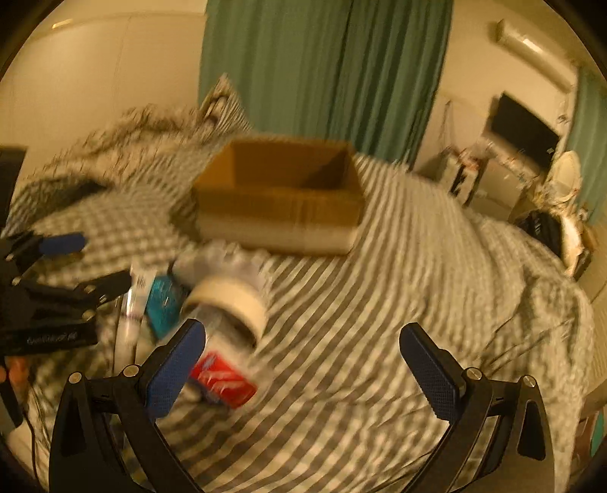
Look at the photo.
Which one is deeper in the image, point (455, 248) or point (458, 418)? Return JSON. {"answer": "point (455, 248)"}
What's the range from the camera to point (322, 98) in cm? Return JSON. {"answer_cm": 175.2}
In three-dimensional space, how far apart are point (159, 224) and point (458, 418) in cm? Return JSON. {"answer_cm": 35.9}
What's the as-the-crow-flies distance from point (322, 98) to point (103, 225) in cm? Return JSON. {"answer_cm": 209.4}
